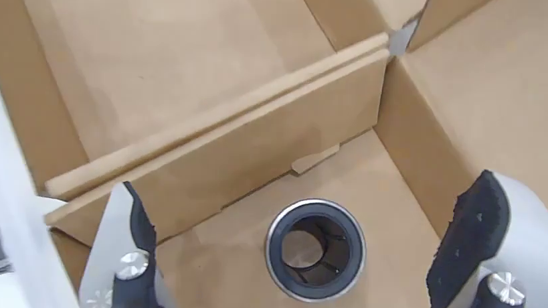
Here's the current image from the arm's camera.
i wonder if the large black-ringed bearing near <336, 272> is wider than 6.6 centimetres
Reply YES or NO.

NO

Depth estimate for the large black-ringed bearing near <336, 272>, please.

16.6 centimetres

